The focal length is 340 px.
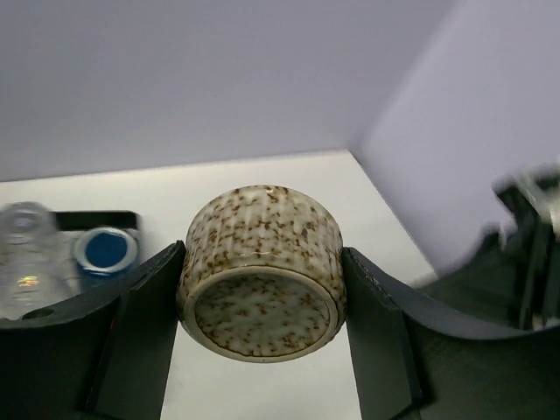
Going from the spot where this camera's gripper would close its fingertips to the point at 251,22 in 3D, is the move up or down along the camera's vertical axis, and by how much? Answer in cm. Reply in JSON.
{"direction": "up", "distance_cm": 32.1}

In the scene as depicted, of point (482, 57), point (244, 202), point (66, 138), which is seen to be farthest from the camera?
point (482, 57)

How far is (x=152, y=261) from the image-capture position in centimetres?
12.4

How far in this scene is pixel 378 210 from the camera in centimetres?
85.9

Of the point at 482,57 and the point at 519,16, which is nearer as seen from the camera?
the point at 519,16

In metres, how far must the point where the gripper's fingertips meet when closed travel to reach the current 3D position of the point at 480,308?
0.231

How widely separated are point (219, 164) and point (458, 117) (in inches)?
20.99

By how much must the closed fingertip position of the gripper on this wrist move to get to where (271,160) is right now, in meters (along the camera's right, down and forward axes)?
(-0.011, -0.144, 0.691)

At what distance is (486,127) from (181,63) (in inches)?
23.47

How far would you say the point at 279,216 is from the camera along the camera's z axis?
0.403 feet

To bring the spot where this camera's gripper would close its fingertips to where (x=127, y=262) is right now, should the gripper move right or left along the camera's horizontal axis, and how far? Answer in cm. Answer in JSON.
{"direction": "left", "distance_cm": 19.7}

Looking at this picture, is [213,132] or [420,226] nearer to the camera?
[213,132]

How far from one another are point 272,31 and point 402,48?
1.083 ft

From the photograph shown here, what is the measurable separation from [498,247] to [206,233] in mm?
277

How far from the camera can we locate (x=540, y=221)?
0.289m

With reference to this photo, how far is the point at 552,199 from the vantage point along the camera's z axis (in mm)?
308

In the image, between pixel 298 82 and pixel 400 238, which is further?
pixel 400 238

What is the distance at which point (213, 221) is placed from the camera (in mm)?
128

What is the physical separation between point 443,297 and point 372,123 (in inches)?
28.01

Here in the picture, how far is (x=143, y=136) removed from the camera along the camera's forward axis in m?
0.638

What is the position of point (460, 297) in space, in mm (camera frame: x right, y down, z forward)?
(156, 74, 292)

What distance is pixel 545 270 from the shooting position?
0.278 meters

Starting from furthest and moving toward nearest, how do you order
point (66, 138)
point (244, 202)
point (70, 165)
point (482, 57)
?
point (482, 57), point (70, 165), point (66, 138), point (244, 202)

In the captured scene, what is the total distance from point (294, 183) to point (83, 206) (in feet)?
1.456

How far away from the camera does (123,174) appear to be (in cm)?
67.6

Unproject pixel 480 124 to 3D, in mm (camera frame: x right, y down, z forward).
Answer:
(414, -179, 695)

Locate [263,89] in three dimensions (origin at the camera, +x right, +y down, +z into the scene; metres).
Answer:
(-0.029, -0.240, 0.670)
